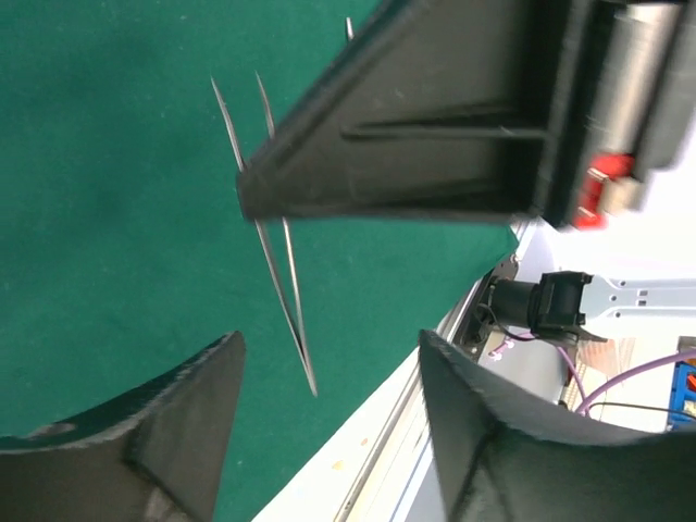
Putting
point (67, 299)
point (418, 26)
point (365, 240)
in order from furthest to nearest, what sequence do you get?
point (365, 240) → point (67, 299) → point (418, 26)

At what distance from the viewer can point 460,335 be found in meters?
0.545

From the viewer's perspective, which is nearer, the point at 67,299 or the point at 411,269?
the point at 67,299

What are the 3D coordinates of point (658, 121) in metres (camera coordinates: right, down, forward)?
(0.063, -0.030, 0.086)

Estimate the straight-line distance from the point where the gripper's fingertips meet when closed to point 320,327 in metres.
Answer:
0.201

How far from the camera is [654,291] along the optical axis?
1.380 ft

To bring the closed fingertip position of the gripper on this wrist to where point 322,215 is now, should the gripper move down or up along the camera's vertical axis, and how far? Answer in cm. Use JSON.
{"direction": "up", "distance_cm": 3.8}

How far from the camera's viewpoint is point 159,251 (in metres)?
0.240

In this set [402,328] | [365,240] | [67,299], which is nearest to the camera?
[67,299]

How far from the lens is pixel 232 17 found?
262 millimetres

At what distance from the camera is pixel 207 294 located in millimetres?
266

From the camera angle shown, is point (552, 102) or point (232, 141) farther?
point (232, 141)

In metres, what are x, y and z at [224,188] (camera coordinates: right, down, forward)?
(-0.083, -0.048, 0.268)

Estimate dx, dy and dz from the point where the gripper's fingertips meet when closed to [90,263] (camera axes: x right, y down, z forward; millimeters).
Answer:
(-126, -25, 66)

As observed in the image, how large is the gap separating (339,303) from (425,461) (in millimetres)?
269

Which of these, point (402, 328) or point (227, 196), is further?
point (402, 328)

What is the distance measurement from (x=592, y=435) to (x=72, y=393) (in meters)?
0.238

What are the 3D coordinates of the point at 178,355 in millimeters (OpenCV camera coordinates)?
(-106, 55, 255)

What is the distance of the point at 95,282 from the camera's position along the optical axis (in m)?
0.216

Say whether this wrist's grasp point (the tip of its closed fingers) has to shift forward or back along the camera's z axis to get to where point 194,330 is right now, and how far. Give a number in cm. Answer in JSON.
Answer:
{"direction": "forward", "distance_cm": 11.3}

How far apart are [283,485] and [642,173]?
33.1 centimetres

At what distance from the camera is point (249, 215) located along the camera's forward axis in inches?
4.57

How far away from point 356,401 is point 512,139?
0.330 metres

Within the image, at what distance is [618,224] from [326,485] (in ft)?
2.185

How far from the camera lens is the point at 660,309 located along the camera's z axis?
40.8 cm

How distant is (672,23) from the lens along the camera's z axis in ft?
0.259

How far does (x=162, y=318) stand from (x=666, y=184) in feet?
2.436
